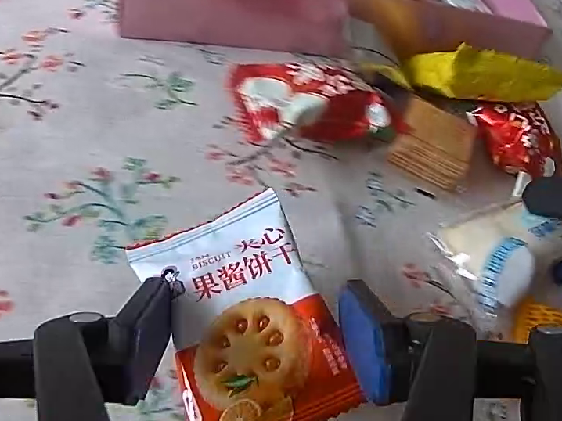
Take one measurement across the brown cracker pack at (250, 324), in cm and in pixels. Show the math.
Actual size: about 3.7 cm
Opposite edges: (175, 355), (320, 297)
Apparent size = sqrt((320 - 175)^2 + (355 - 297)^2) = 156 px
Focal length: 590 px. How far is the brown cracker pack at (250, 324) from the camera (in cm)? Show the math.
Depth = focal length * actual size / apparent size = 590 * 3.7 / 156 = 14.0 cm
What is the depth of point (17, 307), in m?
0.176
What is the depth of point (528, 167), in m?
0.258
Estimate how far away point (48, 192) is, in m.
0.207
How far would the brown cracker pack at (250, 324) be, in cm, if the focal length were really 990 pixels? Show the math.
Depth = focal length * actual size / apparent size = 990 * 3.7 / 156 = 23.5 cm
